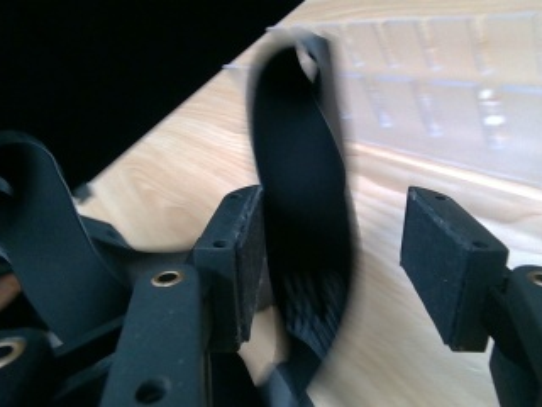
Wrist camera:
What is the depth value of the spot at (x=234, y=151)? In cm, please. 38.4
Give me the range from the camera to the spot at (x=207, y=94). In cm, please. 52.2
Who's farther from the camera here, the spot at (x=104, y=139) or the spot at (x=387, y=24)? spot at (x=104, y=139)
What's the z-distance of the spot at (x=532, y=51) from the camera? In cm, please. 20.3
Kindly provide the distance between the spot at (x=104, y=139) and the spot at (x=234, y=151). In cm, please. 45.6
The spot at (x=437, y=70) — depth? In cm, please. 26.2
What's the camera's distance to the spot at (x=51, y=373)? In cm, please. 6.5
